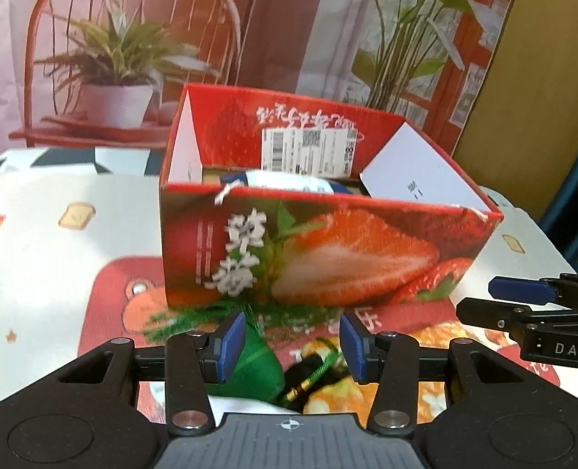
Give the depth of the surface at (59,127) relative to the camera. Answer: 20.7 inches
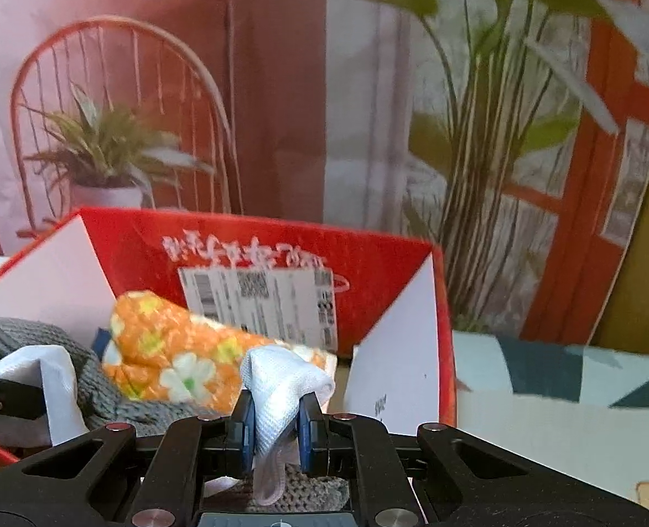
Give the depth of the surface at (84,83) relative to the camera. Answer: 18.1 inches
